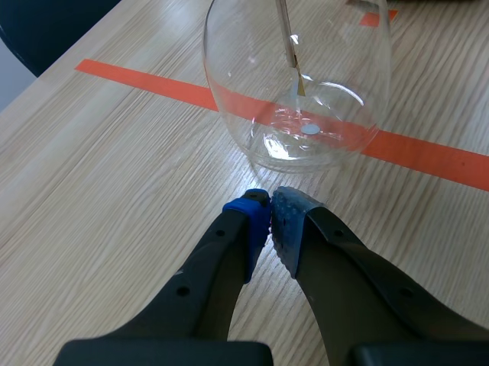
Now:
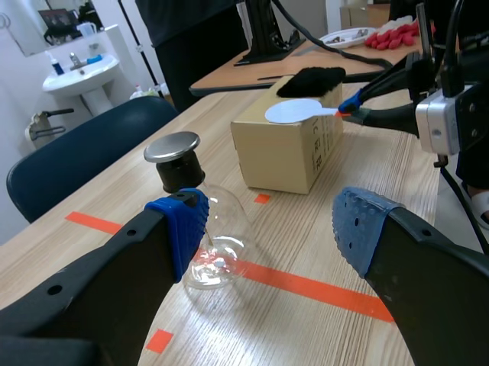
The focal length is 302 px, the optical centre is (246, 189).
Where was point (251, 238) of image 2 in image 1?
[366, 85]
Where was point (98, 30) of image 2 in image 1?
out of view
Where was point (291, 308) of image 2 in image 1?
[473, 217]
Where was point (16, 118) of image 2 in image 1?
out of view
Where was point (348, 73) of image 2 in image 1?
out of view
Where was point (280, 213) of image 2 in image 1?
[420, 40]
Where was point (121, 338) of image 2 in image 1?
on the gripper
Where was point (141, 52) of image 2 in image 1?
out of view
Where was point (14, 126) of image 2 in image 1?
out of view
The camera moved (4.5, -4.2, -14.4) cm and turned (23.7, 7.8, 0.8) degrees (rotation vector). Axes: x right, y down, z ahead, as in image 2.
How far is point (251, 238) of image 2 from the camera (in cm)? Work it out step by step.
Match in image 1: (366, 85)
Lens distortion: small
Without the rotation = (366, 85) rotated by (-23.7, -7.8, -0.8) degrees = (315, 214)
Disparity in x = 315 - 251 = 64 px
Pixels from centre = 315 - 246 = 69 px
Depth = (focal length * move right - pixels from centre * move ahead) / disparity = (302 * 4.5 - 69 * (-14.4)) / 64 = (1359 - (-993.6)) / 64 = 2352.6 / 64 = 36.8 cm
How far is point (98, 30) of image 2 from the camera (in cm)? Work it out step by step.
Match in image 1: out of view, so can't triangulate
Estimated depth: about 233.3 cm
